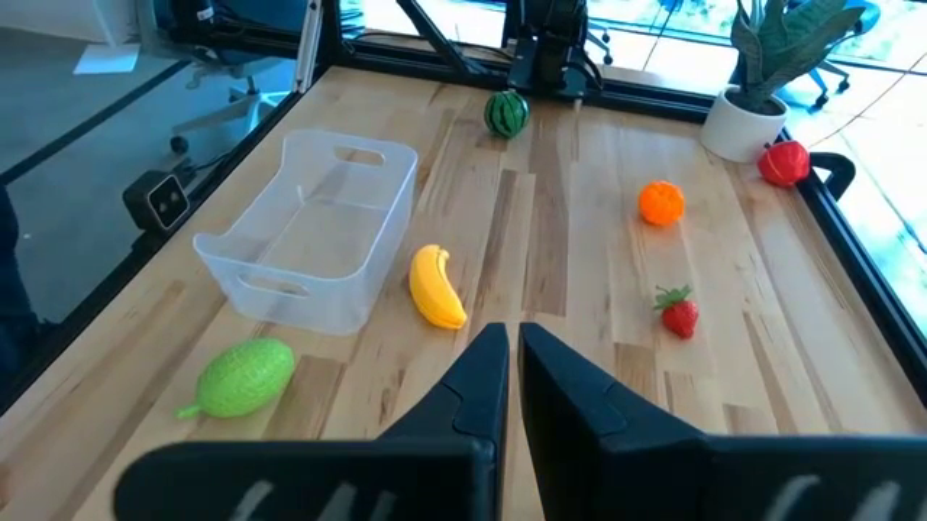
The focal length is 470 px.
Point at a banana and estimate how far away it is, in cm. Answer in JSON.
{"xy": [436, 298], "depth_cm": 41.4}
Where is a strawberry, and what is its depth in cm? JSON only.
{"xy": [681, 310], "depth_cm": 43.6}
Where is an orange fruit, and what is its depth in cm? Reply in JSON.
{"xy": [661, 201], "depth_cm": 54.2}
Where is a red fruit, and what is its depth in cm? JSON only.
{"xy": [784, 164], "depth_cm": 62.5}
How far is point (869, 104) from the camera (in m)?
2.86
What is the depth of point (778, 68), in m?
0.61
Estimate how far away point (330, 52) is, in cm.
75.4
